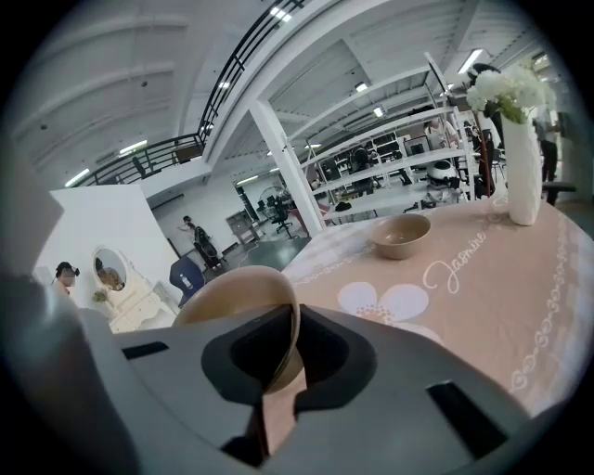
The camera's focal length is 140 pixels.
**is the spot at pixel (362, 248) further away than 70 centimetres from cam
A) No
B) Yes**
A) No

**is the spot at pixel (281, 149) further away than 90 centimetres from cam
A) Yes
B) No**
A) Yes

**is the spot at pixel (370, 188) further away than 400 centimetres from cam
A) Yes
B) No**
B) No

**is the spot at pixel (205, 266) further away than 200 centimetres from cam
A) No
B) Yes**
B) Yes

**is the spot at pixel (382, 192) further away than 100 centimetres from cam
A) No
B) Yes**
B) Yes

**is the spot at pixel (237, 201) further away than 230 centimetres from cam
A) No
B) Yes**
B) Yes

